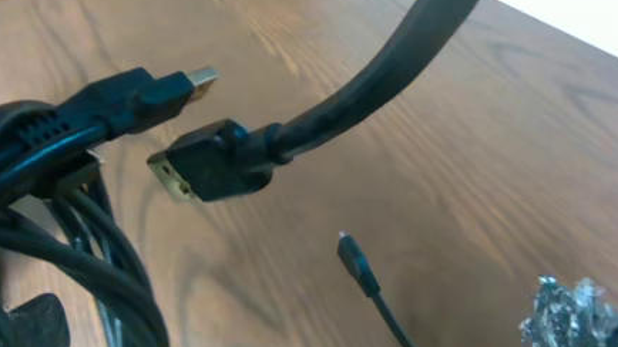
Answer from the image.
In the depth comparison of the point at (581,339) and the point at (295,209), the closer one is the point at (581,339).
By my estimate, the point at (259,297) is 37.9 centimetres from the camera.
The z-distance from the camera to the point at (514,201) is 44.1 centimetres.
The distance separating the point at (295,209) and the point at (538,194) is roughly 23.1 centimetres.
Seen from the camera, the point at (435,212) lies at a depth of 43.4 centimetres.
